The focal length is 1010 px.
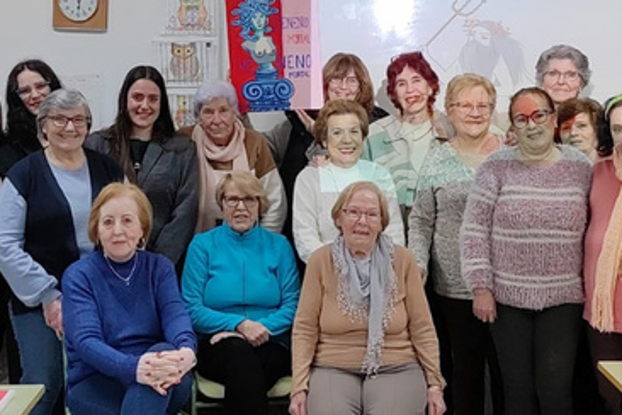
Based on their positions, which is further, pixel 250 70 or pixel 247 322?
pixel 250 70

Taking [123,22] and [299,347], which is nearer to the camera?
[299,347]

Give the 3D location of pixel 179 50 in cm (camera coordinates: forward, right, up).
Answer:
(455, -60, 72)

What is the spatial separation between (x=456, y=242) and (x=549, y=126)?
1.78ft

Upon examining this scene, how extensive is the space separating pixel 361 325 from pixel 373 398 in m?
0.23

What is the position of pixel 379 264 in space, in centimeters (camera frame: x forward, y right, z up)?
(323, 22, -18)

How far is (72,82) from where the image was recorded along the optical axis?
4.60 meters

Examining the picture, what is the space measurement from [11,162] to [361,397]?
156 cm

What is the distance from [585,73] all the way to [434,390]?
5.42 feet

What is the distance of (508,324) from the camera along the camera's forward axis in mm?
3419

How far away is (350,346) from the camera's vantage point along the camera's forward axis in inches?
128

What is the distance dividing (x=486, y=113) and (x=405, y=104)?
38 cm

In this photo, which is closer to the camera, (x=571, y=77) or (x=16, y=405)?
(x=16, y=405)

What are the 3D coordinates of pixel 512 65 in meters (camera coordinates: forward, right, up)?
(4.42, 0.89, 0.63)

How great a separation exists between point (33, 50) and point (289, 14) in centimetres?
119

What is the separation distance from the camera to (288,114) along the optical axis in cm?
447

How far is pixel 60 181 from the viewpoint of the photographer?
3444 mm

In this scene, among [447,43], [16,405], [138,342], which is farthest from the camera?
[447,43]

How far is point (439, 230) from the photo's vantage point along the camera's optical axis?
11.9 ft

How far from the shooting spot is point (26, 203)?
3.41m

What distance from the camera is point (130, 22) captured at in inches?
179

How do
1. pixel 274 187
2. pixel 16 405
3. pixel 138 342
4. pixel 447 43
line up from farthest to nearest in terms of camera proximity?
1. pixel 447 43
2. pixel 274 187
3. pixel 138 342
4. pixel 16 405

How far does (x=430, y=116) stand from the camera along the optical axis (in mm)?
3926
